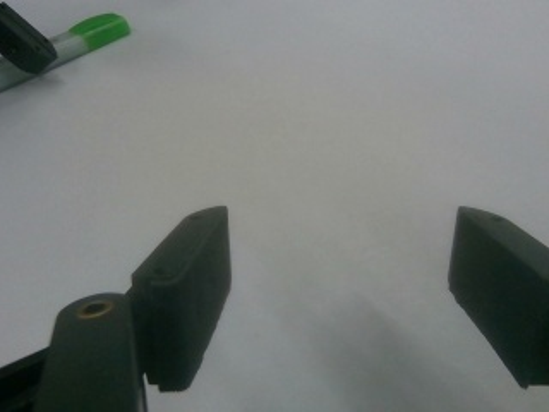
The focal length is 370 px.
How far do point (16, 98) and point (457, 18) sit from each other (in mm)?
319

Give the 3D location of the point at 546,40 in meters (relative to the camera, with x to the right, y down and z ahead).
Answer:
(0.184, -0.113, 0.235)

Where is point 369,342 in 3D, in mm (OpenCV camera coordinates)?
(36, 51, 137)

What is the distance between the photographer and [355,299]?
14.8 centimetres

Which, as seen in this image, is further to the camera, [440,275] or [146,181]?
[146,181]

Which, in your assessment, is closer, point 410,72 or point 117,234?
point 117,234

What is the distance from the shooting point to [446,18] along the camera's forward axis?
267 millimetres

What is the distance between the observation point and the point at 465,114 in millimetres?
204

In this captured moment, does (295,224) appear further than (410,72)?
No

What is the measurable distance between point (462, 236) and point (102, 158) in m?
0.20

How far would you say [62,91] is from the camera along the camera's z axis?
267mm

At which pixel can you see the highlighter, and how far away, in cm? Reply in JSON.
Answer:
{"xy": [71, 47], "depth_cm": 29.4}

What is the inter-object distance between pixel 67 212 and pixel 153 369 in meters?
0.15

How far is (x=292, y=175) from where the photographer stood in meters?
0.19

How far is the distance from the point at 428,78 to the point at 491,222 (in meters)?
0.17

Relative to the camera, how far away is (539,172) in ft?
0.57

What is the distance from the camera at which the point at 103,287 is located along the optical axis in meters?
0.17

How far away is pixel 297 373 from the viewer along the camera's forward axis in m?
0.13
